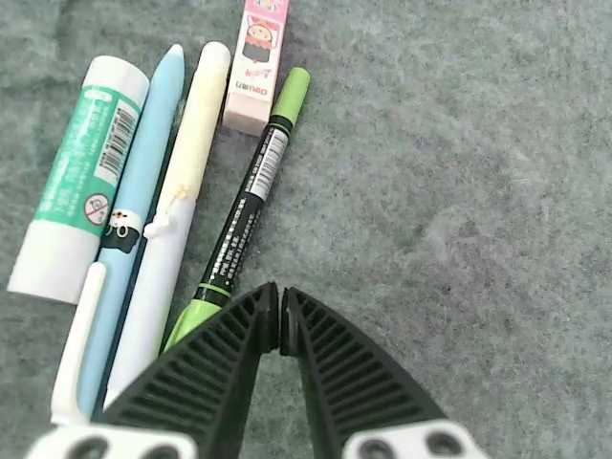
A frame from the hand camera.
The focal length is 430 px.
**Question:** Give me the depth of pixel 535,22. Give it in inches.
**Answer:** approximately 8.3 inches

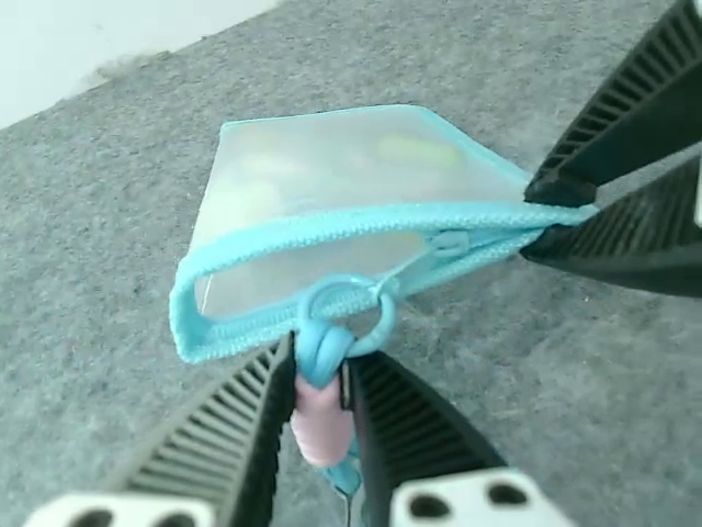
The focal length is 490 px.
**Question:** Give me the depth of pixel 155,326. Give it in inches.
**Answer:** approximately 9.0 inches

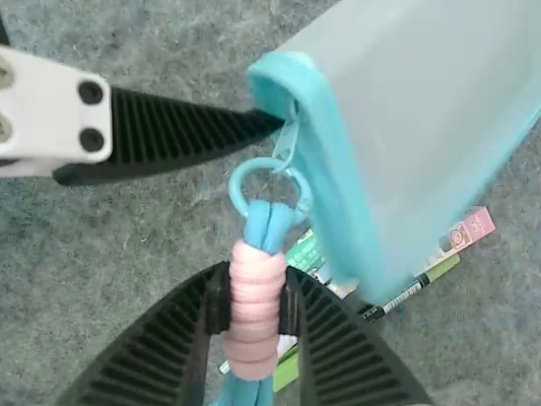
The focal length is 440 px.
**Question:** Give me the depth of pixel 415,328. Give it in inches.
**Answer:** approximately 10.7 inches

